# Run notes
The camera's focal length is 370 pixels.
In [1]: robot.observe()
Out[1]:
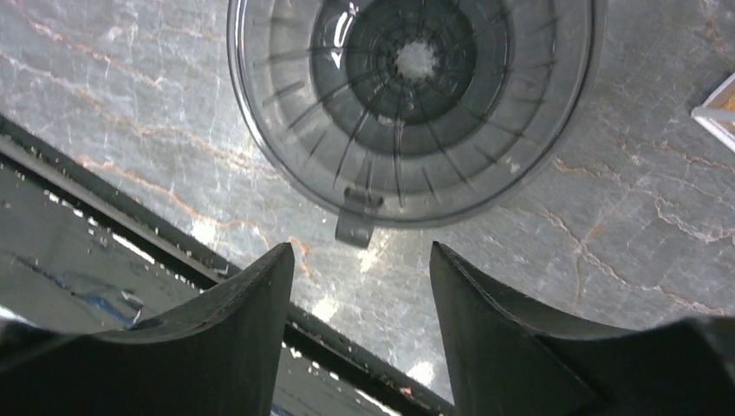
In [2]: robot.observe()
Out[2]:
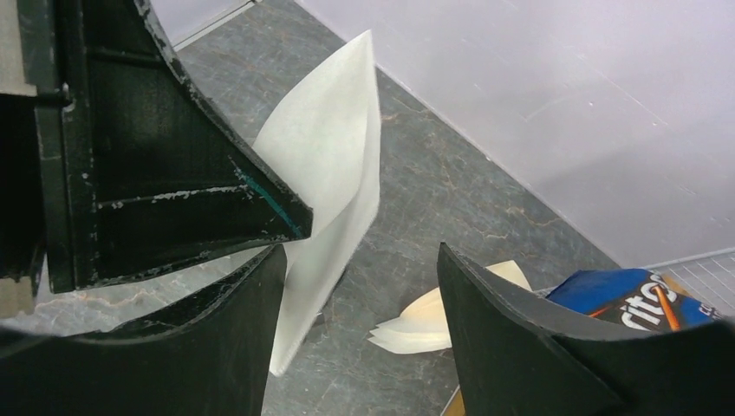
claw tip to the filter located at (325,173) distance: 3.4 cm
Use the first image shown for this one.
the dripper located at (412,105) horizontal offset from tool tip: 2.6 cm right
